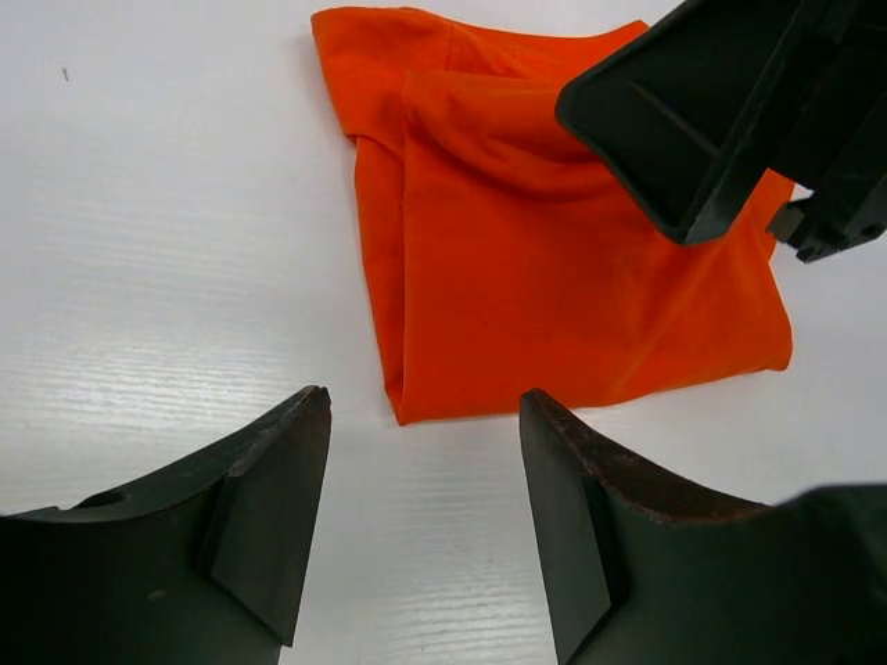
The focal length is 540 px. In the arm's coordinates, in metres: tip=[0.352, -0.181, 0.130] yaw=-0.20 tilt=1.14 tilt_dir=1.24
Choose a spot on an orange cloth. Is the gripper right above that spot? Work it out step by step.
Orange cloth: pixel (521, 276)
Where the gripper would land: (367, 429)
Error right in the picture ≈ 0.066 m
Error up in the picture ≈ 0.071 m
Picture right, in the arm's axes = (cos(yaw), sin(yaw)) = (cos(-0.20), sin(-0.20)) = (0.980, -0.199)
Picture up, in the arm's axes = (-sin(yaw), cos(yaw)) = (0.199, 0.980)
Move = error right × picture right + error up × picture up = 0.066 × (0.980, -0.199) + 0.071 × (0.199, 0.980) = (0.079, 0.056) m
New position = tip + move = (0.352, -0.181) + (0.079, 0.056) = (0.431, -0.125) m
Length of the move = √(0.079² + 0.056²) = 0.097 m
Lined up (within 0.02 m)? 0.097 ≥ 0.02, so no
